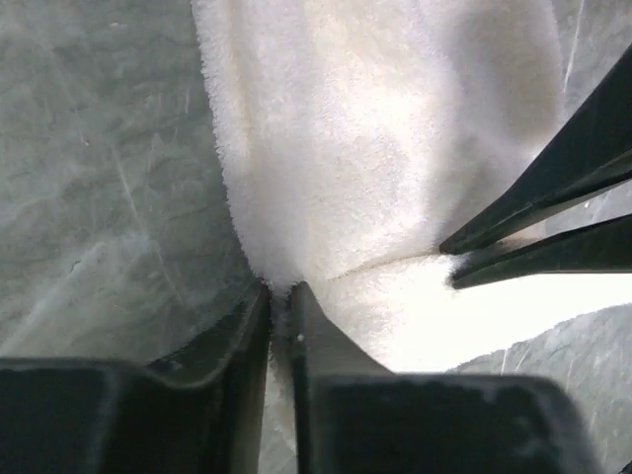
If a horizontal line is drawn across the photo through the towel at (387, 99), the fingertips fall below it.
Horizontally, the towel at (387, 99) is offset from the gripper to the right.
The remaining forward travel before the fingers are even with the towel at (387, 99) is 5.3 cm.
